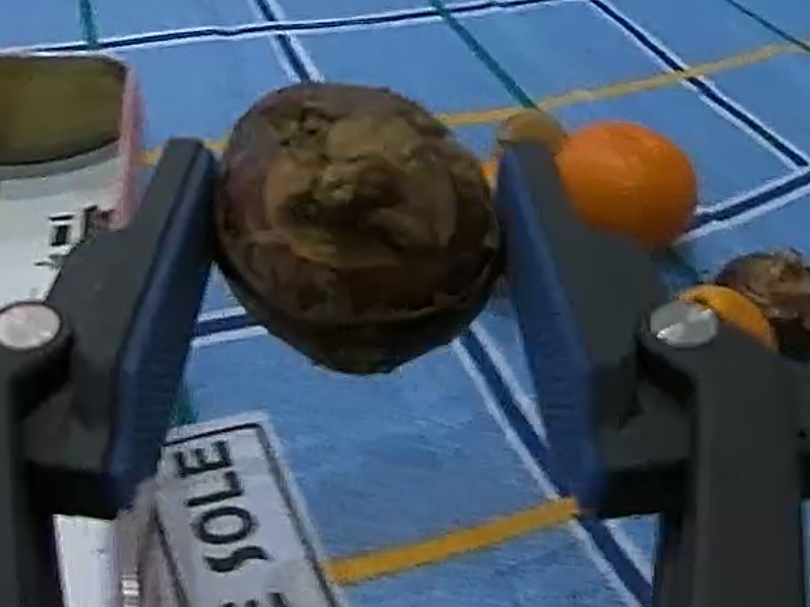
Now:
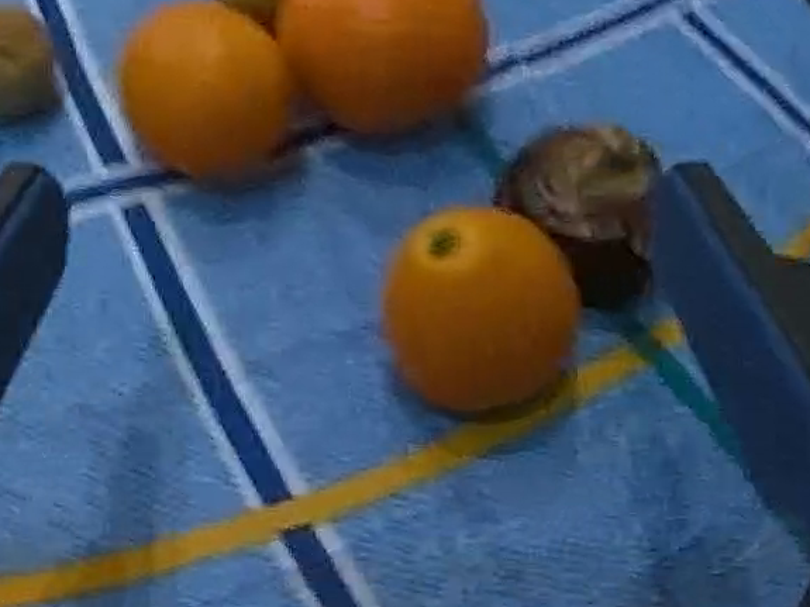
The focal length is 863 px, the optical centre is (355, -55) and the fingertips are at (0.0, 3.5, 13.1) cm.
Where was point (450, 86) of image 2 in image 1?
[674, 225]
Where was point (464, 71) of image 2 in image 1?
[684, 214]
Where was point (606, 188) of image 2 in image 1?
[786, 287]
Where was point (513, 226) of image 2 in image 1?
[740, 300]
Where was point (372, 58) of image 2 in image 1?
[625, 201]
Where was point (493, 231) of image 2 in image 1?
[728, 302]
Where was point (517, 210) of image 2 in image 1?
[737, 295]
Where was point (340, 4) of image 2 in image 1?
[600, 164]
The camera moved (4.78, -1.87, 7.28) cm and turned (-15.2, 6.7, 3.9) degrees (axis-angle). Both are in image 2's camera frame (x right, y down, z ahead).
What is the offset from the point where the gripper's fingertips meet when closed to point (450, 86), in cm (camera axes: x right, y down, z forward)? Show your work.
In image 1: (674, 225)
Lens distortion: too large to triangulate
Estimated depth: about 18.3 cm
Right of the camera = (x - centre x) * depth / focal length = (450 - 355) * 18.3 / 863 = 2.0 cm
Down from the camera = (y - centre y) * depth / focal length = (86 - (-55)) * 18.3 / 863 = 3.0 cm
Offset = (right, down, depth) - fingertips = (2.0, 3.0, 18.3) - (0.0, 3.5, 13.1) = (2.0, -0.5, 5.2) cm
Would the fingertips close on that exact spot? no
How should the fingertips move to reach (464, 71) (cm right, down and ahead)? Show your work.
In image 1: (684, 214)
Lens distortion: too large to triangulate
Estimated depth: about 18.4 cm
Right of the camera = (x - centre x) * depth / focal length = (464 - 355) * 18.4 / 863 = 2.3 cm
Down from the camera = (y - centre y) * depth / focal length = (71 - (-55)) * 18.4 / 863 = 2.7 cm
Offset = (right, down, depth) - fingertips = (2.3, 2.7, 18.4) - (0.0, 3.5, 13.1) = (2.3, -0.8, 5.3) cm
Would the fingertips close on that exact spot? no
